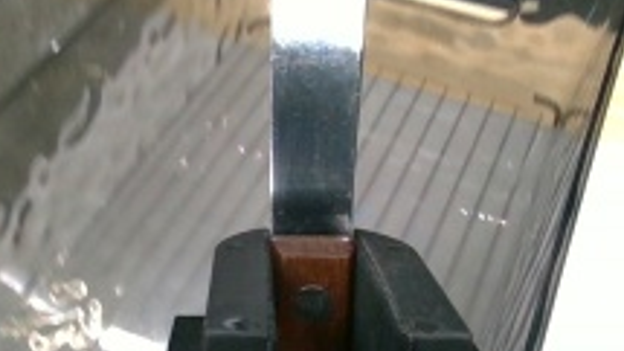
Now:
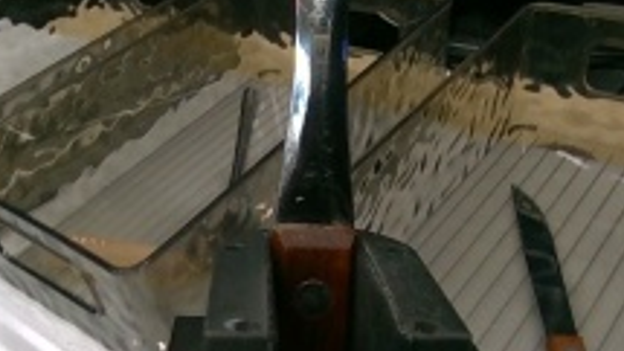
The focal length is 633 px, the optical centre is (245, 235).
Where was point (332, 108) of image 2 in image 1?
moved
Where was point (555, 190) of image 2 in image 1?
hidden
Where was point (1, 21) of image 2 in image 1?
out of view
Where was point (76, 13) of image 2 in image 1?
out of view
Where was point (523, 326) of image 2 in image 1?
hidden
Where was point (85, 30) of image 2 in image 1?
out of view
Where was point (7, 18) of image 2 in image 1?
out of view
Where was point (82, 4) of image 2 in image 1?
out of view
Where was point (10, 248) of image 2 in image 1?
out of view
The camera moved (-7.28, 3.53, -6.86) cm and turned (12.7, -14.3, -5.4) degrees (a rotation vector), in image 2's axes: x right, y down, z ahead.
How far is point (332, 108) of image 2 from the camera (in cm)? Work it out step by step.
Same point in image 1: it moved, so can't triangulate
Estimated depth ~ 7.9 cm
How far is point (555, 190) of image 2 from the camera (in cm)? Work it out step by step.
Same point in image 1: hidden, so can't triangulate
Estimated depth ~ 33.4 cm
